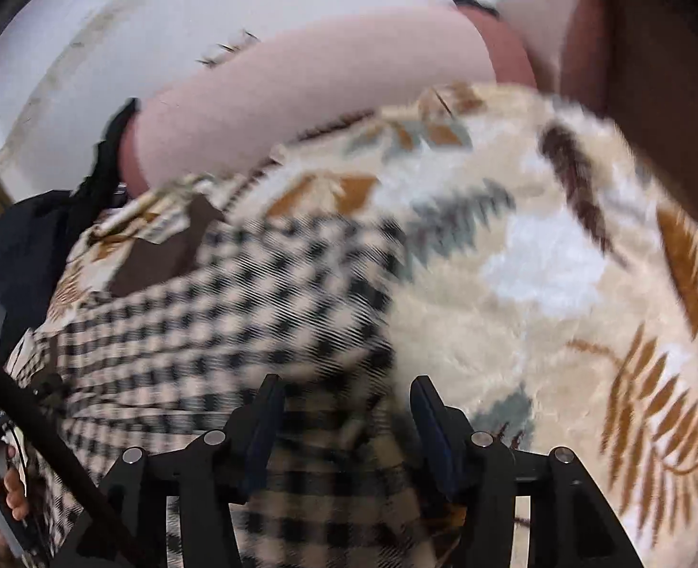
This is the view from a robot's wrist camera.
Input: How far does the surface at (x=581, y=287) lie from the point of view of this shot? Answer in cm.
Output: 15.2 cm from the camera.
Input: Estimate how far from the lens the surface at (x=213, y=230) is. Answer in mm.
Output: 258 mm from the camera.
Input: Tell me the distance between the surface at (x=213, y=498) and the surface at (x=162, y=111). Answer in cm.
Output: 59.1 cm or so.
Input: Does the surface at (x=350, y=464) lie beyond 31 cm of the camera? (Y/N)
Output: N
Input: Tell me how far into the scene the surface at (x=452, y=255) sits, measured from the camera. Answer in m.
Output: Somewhere near 0.203 m.
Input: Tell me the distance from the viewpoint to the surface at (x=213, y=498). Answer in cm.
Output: It's about 4.8 cm away.
